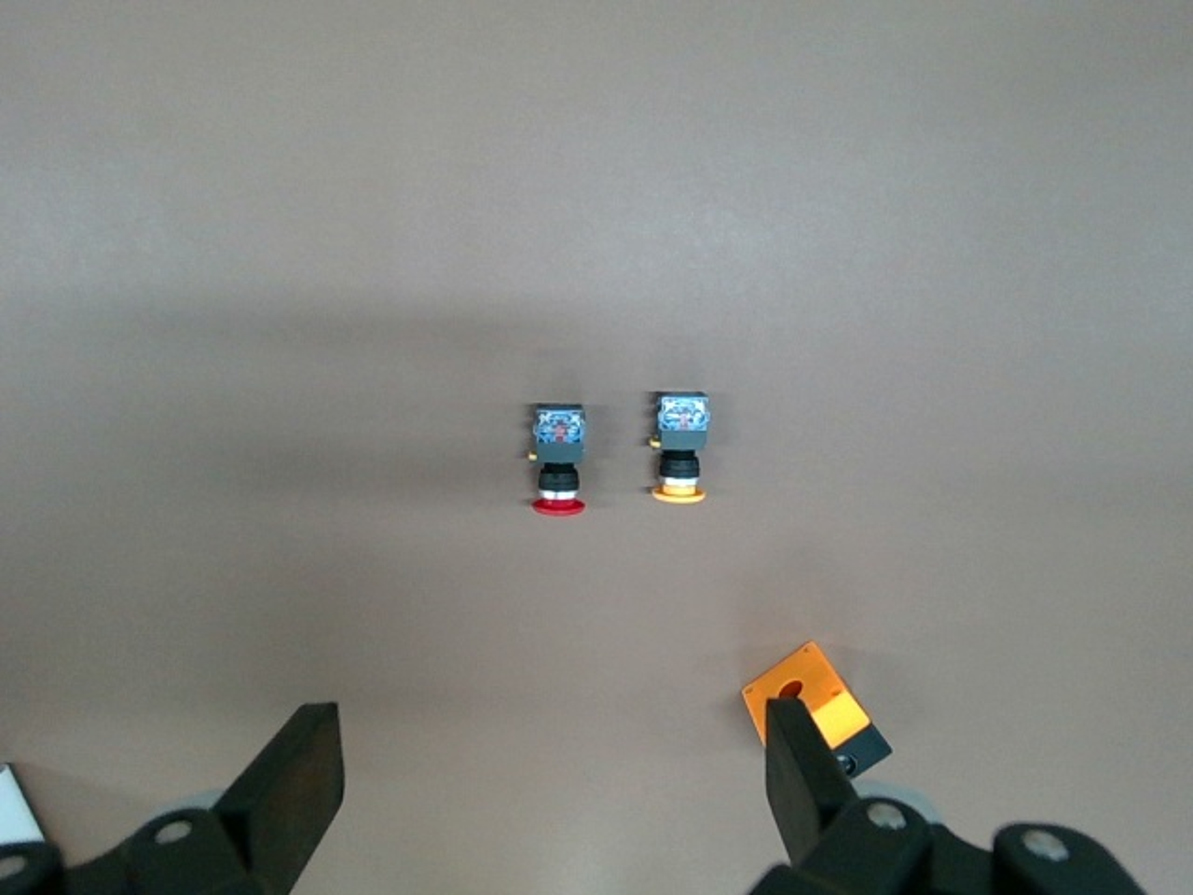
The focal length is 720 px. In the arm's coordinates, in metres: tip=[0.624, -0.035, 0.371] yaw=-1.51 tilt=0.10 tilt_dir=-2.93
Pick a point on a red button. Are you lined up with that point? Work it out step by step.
Red button: at (558, 459)
Spot straight below the gripper: (572, 430)
Offset right in the image ≈ -0.010 m
Offset up in the image ≈ -0.021 m
Image right, in the arm's axes = (cos(yaw), sin(yaw)) = (cos(-1.51), sin(-1.51)) = (0.061, -0.998)
Image up, in the arm's axes = (-sin(yaw), cos(yaw)) = (0.998, 0.061)
Move = offset right · image right + offset up · image up = -0.010 · (0.061, -0.998) + (-0.021) · (0.998, 0.061) = (-0.022, 0.009) m
Goal = tip + move = (0.624, -0.035) + (-0.022, 0.009) = (0.602, -0.026) m
Distance to move = √((-0.022)² + 0.009²) = 0.024 m
Lined up (within 0.02 m)? 0.024 ≥ 0.02, so no
